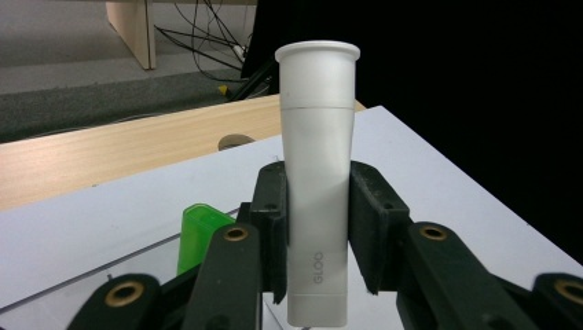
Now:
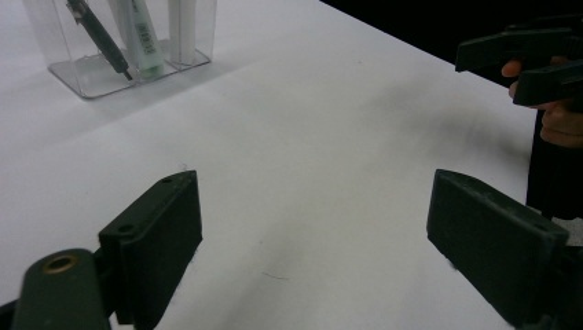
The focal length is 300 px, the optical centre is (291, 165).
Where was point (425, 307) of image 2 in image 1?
out of view
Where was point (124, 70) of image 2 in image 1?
out of view
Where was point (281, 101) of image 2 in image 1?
out of view
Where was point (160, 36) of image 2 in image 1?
out of view
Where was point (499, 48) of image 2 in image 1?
out of view
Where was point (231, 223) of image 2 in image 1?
out of view
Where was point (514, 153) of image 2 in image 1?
out of view
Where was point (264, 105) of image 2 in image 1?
out of view
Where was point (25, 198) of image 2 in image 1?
out of view
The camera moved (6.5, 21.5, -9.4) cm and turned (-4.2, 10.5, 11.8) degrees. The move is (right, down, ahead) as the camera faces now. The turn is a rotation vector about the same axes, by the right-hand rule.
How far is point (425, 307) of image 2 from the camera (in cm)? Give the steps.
Match in image 1: out of view, so can't triangulate
Estimated depth: about 17.0 cm
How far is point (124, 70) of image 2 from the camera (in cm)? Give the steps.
Match in image 1: out of view, so can't triangulate
Estimated depth: about 22.9 cm
